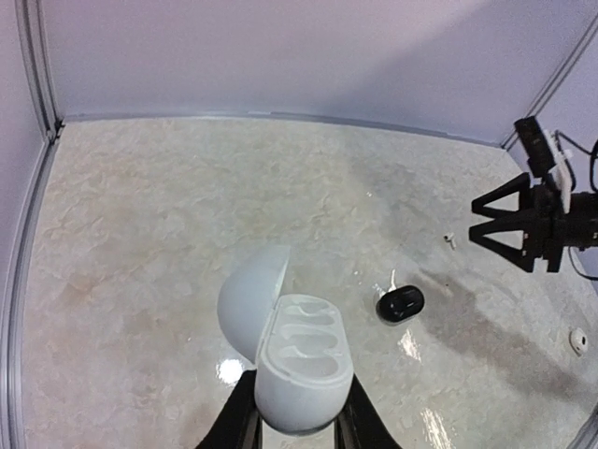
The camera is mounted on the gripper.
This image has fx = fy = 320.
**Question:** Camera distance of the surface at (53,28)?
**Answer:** approximately 30.9 cm

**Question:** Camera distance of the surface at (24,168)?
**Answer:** approximately 34.4 cm

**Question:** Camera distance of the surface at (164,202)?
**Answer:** approximately 38.0 cm

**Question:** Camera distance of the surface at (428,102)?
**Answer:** approximately 65.2 cm

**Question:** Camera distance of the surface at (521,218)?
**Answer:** approximately 25.1 cm

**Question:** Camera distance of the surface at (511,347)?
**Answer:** approximately 38.9 cm

